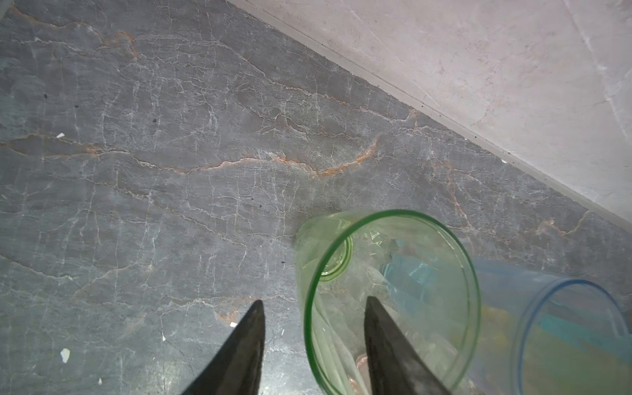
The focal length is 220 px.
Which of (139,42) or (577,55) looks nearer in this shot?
(577,55)

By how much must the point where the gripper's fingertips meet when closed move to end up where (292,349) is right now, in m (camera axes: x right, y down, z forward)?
(-0.022, 0.098, 0.124)

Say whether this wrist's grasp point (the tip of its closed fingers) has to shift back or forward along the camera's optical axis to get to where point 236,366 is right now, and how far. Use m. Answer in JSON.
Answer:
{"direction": "back", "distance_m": 0.030}

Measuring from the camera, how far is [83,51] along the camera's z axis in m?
0.19

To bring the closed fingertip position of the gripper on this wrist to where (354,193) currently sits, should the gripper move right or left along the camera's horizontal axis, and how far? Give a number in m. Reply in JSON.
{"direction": "right", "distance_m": 0.043}

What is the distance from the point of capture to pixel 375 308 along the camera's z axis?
0.09m

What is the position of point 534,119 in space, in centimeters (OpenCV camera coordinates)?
(24.2, -7.0, 24.4)

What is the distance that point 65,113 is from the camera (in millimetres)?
189

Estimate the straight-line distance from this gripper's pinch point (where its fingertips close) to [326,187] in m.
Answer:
0.15

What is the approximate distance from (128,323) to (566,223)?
1.730ft

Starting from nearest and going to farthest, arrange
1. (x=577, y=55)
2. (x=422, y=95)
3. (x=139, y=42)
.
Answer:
(x=577, y=55) → (x=139, y=42) → (x=422, y=95)

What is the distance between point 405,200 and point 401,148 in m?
0.06

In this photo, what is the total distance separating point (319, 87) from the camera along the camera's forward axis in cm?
23.8

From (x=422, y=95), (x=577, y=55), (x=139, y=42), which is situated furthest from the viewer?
(x=422, y=95)

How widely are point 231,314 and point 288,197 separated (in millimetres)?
116

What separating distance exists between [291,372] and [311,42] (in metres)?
0.32

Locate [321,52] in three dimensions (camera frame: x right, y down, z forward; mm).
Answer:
(6, -138, 241)

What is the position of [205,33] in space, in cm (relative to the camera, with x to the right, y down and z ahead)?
(-10.8, -14.1, 21.6)

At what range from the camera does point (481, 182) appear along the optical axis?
10.96 inches

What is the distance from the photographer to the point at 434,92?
26.0 cm

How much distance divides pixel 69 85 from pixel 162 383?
255mm

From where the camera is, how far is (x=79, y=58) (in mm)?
193

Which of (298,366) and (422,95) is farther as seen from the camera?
(422,95)

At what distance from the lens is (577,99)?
20.5 centimetres

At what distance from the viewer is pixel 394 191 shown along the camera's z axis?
25.1 centimetres

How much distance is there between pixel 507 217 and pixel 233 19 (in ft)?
1.28

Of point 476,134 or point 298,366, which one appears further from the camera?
point 476,134
